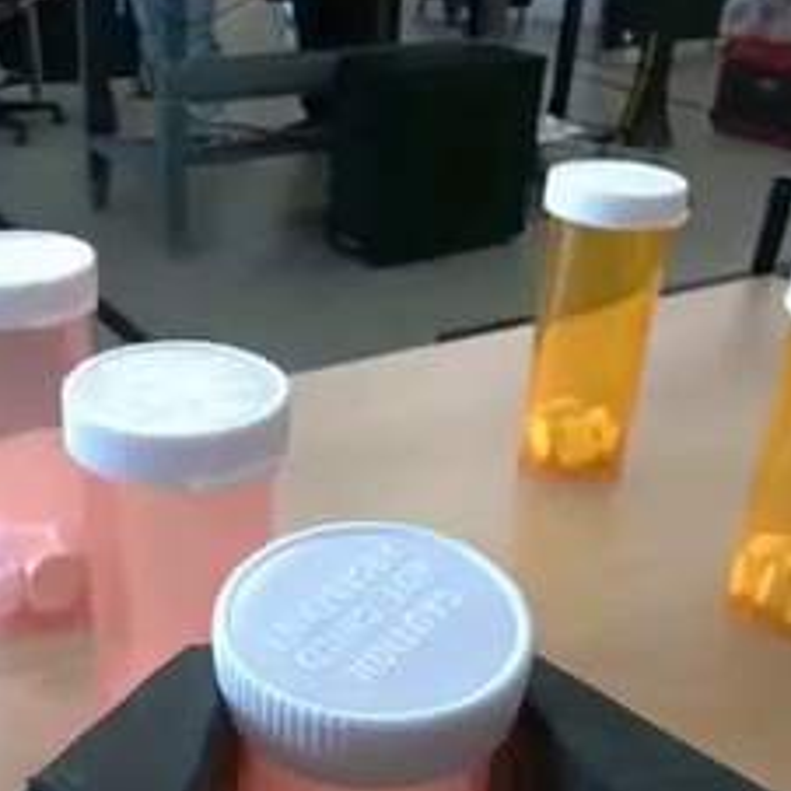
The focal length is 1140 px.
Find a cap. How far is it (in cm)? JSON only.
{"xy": [176, 404], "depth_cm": 13.1}
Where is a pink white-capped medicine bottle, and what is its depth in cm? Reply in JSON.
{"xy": [372, 621], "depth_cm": 9.6}
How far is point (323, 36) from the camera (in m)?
3.249
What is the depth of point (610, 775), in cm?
7.7
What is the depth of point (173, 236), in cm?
318.2
